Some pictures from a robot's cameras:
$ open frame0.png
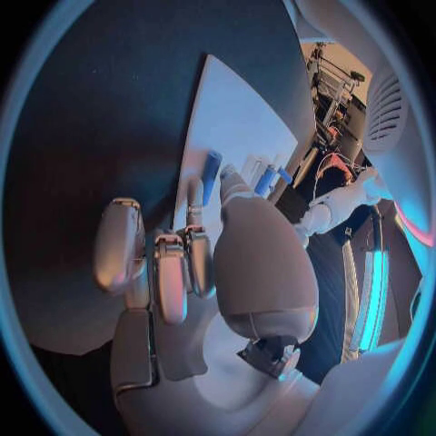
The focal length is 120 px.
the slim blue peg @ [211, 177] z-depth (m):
0.127
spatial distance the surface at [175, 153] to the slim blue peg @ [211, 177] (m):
0.045
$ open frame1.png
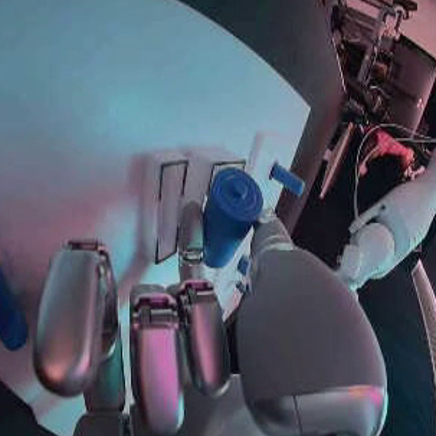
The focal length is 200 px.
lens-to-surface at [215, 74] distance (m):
0.111
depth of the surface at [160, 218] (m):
0.109
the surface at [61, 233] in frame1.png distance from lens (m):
0.073
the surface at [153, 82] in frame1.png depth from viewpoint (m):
0.085
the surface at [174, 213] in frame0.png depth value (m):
0.135
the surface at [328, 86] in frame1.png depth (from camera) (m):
0.313
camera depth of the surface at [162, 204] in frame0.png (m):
0.118
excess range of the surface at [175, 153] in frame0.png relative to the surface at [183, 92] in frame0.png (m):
0.029
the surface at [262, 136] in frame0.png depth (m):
0.160
